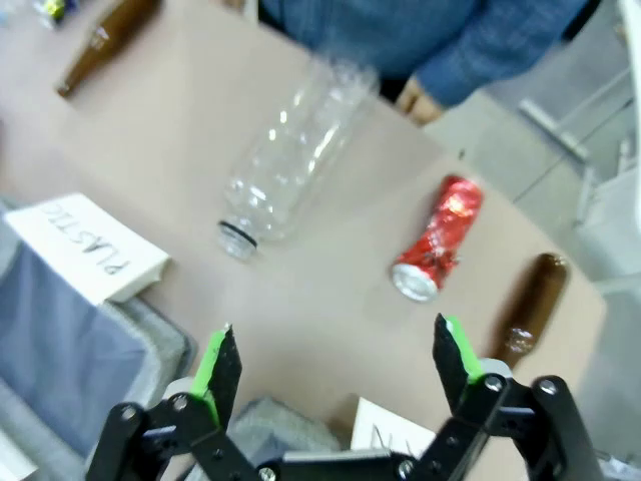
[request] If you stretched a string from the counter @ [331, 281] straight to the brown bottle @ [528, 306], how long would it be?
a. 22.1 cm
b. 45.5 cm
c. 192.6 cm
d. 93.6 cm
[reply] a
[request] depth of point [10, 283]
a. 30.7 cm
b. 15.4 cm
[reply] a
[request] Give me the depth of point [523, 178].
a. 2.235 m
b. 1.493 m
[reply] b
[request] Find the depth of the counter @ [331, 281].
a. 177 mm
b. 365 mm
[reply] b
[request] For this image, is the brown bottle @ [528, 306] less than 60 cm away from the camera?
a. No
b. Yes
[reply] b
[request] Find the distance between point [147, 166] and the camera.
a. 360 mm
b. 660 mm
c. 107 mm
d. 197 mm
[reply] a
